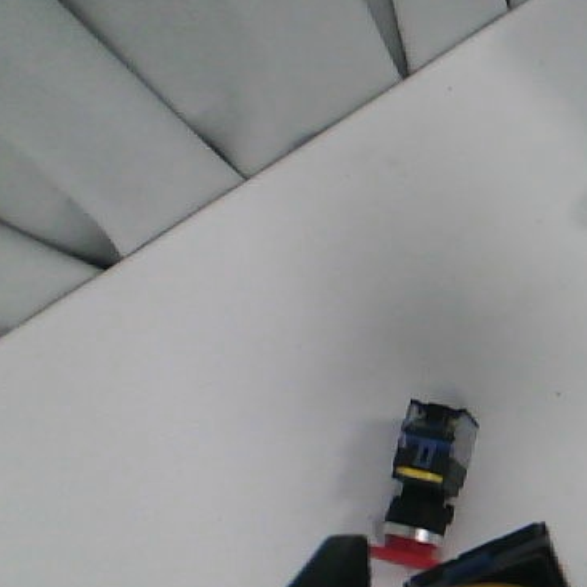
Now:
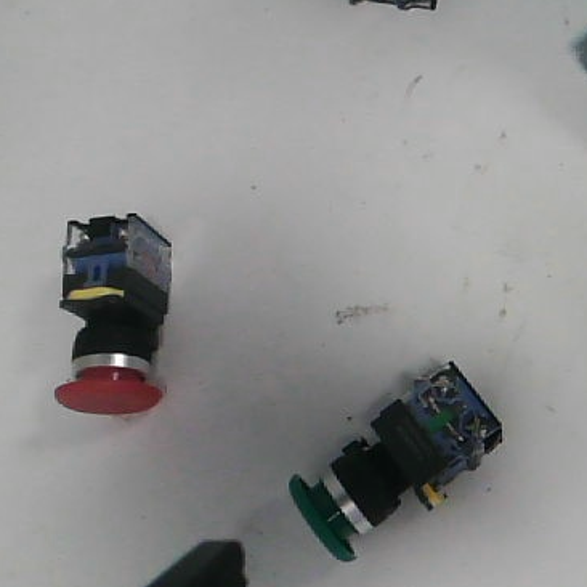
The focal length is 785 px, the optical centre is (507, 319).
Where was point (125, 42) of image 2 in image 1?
[483, 225]
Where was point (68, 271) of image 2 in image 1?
[401, 444]
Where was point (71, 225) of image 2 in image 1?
[412, 403]
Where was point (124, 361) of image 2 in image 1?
[425, 536]
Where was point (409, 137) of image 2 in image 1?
out of view
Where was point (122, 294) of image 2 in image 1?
[441, 480]
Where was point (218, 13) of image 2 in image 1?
[567, 220]
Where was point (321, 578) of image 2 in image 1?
out of view
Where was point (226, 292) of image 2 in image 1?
[514, 485]
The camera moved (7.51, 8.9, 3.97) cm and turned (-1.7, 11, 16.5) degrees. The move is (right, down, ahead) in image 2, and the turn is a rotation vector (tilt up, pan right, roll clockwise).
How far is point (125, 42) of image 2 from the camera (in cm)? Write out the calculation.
In image 1: (483, 225)
Lens distortion: small
With the camera's turn undone = (483, 225) rotated by (1.7, -11, -16.5) degrees = (301, 232)
Disparity in y = 232 - 42 = 190 px
Pixels from centre = 232 - 319 = -87 px
Depth = (focal length * move down - pixels from centre * move ahead) / disparity = (785 * 8.9 - (-87) * 3.97) / 190 = (6986.5 - (-345.39)) / 190 = 7331.89 / 190 = 38.6 cm
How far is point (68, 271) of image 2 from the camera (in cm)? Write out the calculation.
In image 1: (401, 444)
Lens distortion: small
With the camera's turn undone = (401, 444) rotated by (1.7, -11, -16.5) degrees = (283, 473)
Disparity in x = 283 - 68 = 215 px
Pixels from centre = 283 - 507 = -224 px
Depth = (focal length * move right - pixels from centre * move ahead) / disparity = (785 * 7.51 - (-224) * 3.97) / 215 = (5895.35 - (-889.28)) / 215 = 6784.63 / 215 = 31.6 cm
